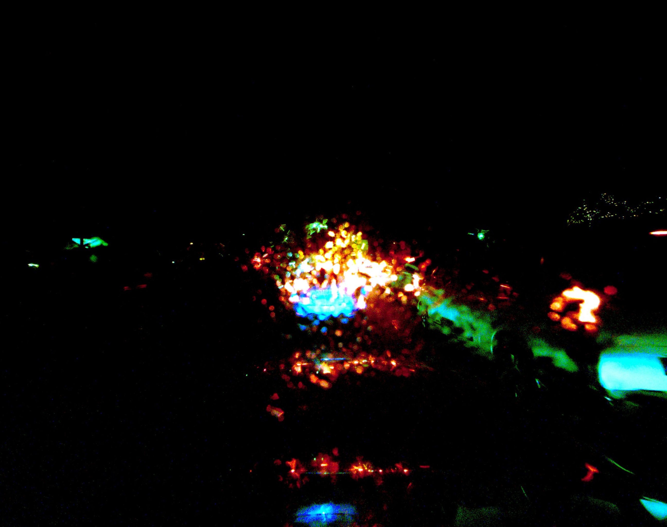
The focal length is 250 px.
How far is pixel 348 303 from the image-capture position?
18.7 ft

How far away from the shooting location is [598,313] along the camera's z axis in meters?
2.01

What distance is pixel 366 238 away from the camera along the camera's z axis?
49970 millimetres

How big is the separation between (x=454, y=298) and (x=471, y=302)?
53 centimetres

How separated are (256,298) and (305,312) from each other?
19.6 ft

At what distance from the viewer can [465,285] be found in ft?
12.4

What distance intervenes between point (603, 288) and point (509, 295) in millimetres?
829

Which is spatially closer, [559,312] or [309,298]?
[559,312]

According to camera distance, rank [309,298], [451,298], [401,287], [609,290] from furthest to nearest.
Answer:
[401,287] > [309,298] > [451,298] > [609,290]

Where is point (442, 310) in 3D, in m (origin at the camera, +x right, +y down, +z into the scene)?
(1.87, 0.85, 4.46)

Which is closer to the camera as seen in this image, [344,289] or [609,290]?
[609,290]

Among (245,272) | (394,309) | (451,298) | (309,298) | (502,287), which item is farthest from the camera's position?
(245,272)

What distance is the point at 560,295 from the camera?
7.09 ft

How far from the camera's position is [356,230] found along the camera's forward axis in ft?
163

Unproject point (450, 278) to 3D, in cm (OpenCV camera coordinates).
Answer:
(187, 27, 416)

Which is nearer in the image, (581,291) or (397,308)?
(581,291)

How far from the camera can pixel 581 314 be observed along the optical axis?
2059 millimetres

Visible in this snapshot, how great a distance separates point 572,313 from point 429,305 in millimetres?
3166

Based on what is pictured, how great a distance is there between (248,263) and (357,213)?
25272mm

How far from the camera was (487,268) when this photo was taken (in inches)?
129

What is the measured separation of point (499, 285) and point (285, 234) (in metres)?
13.6

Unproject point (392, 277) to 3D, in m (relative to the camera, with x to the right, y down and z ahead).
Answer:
(2.16, 0.62, 9.84)

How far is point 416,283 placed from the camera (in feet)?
32.0
